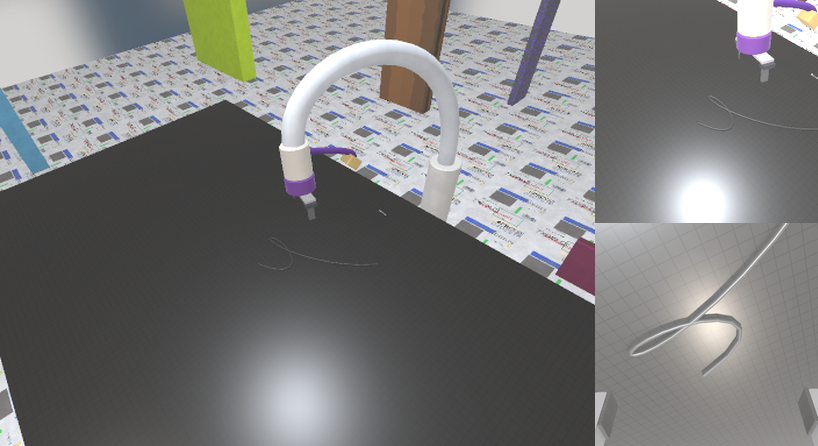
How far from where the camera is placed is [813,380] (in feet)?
1.187

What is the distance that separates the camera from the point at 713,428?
15.62 inches

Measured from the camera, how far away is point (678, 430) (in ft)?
1.243

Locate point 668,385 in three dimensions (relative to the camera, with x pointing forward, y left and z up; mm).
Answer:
(305, 44, -59)

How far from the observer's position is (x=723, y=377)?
1.036 feet

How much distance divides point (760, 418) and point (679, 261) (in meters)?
0.294

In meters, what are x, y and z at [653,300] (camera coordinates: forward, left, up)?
(0.224, 0.044, 0.029)

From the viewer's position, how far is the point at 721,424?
394 millimetres

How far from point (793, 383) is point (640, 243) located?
26.8cm

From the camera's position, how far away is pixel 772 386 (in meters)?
0.352

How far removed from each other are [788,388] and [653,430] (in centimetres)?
19.6

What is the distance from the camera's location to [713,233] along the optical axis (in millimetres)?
194

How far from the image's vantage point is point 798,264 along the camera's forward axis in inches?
8.96

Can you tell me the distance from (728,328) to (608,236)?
0.135 m

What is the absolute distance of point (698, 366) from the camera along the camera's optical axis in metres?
0.293

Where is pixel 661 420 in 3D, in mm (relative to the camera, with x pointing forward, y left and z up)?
(351, 60, -114)
